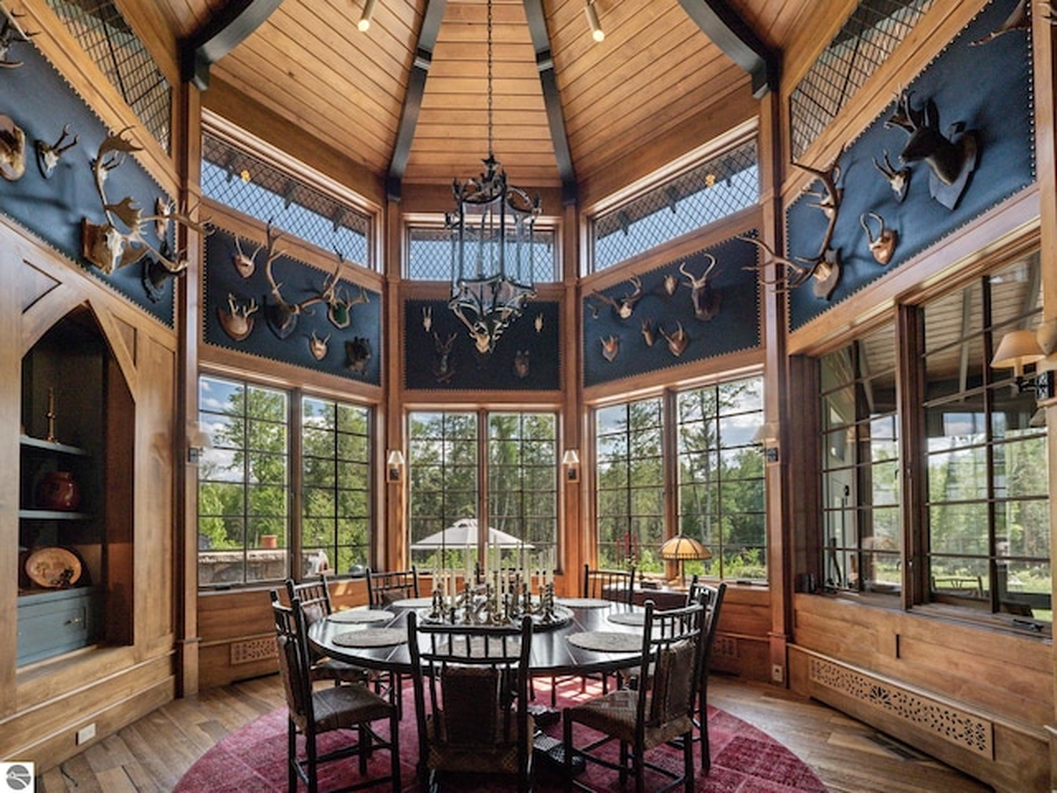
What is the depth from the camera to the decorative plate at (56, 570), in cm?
452.0
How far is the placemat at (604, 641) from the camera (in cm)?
359.3
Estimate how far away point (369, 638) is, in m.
3.757
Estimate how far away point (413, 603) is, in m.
4.859
